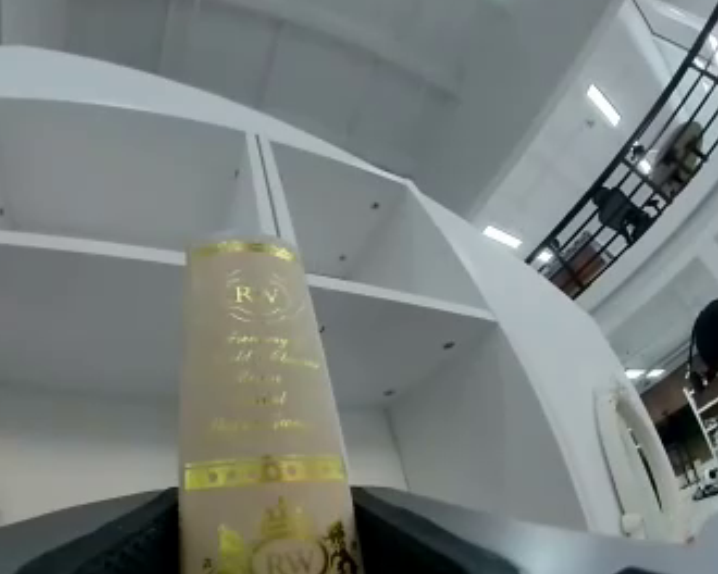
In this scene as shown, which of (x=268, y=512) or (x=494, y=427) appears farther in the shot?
(x=494, y=427)

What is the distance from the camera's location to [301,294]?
0.107m

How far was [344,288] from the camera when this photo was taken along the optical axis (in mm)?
293

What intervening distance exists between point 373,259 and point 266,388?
579 millimetres

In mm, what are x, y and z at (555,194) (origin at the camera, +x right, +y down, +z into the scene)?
(2811, -1322, 4588)

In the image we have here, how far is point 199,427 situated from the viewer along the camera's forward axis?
0.072 m

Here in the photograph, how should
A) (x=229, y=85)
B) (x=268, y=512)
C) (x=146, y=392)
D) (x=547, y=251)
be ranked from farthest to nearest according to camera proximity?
(x=547, y=251)
(x=229, y=85)
(x=146, y=392)
(x=268, y=512)

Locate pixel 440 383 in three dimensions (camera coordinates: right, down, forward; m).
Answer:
(0.117, 0.132, 0.456)

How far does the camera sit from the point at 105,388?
295 millimetres

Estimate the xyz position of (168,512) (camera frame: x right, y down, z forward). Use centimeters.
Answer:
(-4.5, 5.7, 6.1)

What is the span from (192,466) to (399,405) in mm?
479

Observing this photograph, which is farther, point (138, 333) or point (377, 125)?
point (377, 125)

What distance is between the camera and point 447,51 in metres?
3.614

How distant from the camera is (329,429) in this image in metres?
0.086

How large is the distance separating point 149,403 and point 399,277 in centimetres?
43.6

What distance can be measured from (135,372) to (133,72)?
180.4 centimetres

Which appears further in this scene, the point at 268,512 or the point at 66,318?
the point at 66,318

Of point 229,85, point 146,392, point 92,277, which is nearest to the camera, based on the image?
point 92,277

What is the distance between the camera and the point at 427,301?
35.1 centimetres

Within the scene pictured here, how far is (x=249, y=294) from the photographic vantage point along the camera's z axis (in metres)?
0.095

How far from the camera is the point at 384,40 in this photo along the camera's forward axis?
344.3cm

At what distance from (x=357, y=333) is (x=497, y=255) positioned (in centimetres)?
137.1

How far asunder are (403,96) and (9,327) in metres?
4.523
